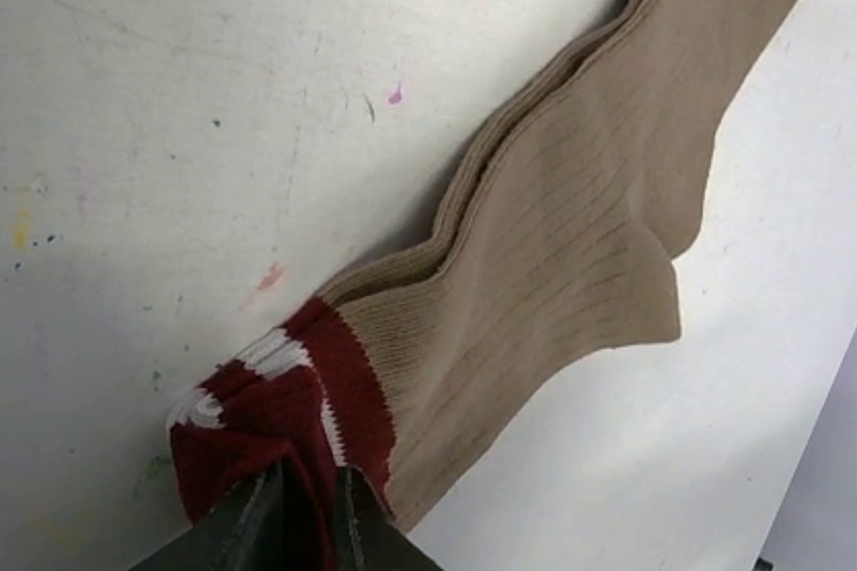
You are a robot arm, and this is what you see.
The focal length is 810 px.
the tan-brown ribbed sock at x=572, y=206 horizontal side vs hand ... right
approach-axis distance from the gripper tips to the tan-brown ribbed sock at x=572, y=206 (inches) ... 3
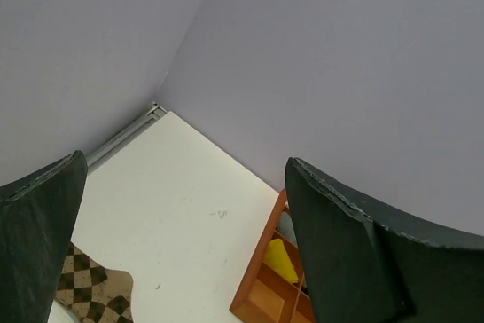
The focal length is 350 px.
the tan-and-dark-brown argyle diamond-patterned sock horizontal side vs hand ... left
